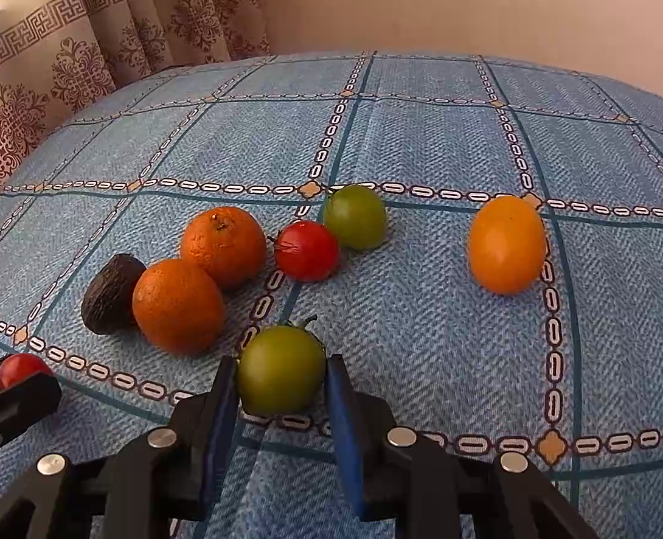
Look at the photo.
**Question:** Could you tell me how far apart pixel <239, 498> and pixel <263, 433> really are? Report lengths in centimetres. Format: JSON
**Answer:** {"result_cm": 2.6}

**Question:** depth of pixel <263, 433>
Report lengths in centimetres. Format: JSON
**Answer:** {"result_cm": 12.3}

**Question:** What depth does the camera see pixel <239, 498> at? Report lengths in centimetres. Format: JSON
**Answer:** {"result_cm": 10.7}

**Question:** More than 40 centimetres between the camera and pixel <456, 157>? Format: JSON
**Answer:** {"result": false}

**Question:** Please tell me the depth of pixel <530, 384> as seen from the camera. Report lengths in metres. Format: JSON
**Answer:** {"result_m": 0.123}

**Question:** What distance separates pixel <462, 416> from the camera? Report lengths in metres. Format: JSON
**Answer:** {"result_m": 0.120}

